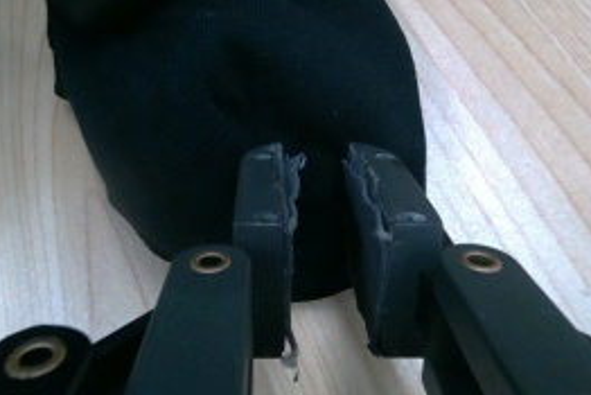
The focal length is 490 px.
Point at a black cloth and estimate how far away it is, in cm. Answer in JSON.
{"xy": [262, 62], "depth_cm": 9.0}
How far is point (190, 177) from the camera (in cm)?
9.3
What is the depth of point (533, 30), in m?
0.136
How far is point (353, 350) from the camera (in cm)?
10.8
